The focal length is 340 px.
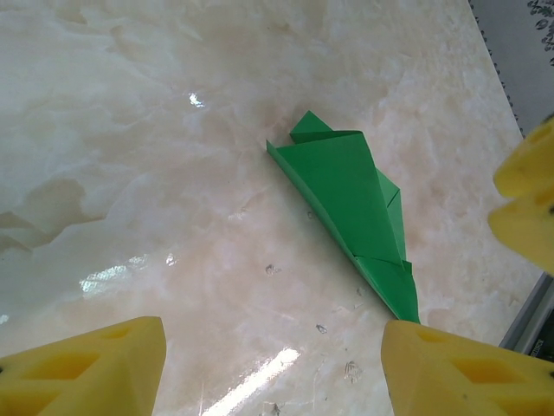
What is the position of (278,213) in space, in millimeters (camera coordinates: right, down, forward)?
(5, 2, 234)

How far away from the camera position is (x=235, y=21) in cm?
24.6

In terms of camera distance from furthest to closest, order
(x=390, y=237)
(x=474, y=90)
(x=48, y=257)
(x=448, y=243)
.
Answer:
(x=474, y=90), (x=448, y=243), (x=390, y=237), (x=48, y=257)

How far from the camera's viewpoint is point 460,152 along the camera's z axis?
1.280ft

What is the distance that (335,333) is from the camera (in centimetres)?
24.0

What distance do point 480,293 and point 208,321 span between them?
303 mm

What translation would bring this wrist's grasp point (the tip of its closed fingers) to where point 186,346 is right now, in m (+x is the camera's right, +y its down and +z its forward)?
(-0.047, 0.039, 0.090)

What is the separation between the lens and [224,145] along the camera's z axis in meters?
0.221

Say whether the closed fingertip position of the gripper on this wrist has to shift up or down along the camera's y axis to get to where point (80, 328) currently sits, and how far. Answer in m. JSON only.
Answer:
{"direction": "down", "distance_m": 0.021}

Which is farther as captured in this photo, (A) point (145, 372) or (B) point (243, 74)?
(B) point (243, 74)

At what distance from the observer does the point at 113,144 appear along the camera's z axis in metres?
0.183

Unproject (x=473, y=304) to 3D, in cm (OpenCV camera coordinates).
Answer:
(20.4, 9.5, 34.2)

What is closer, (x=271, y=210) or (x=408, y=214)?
(x=271, y=210)

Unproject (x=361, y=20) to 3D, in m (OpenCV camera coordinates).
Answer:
(0.089, -0.188, 0.333)

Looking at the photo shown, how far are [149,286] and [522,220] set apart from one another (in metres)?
0.167

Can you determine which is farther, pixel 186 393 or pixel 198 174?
pixel 198 174

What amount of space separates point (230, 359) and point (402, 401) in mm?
134

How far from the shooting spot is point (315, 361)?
22.7 cm

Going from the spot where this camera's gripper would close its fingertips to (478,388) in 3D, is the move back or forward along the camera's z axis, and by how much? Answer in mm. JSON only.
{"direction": "back", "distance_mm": 35}

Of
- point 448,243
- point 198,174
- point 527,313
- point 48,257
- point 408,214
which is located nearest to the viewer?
point 48,257

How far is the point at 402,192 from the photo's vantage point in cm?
31.4

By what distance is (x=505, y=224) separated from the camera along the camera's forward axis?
12.0cm

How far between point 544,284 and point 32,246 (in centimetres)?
55.6

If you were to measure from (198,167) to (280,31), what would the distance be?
0.463 ft

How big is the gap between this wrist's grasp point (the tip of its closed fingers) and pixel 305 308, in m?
0.142

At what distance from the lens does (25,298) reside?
0.150m
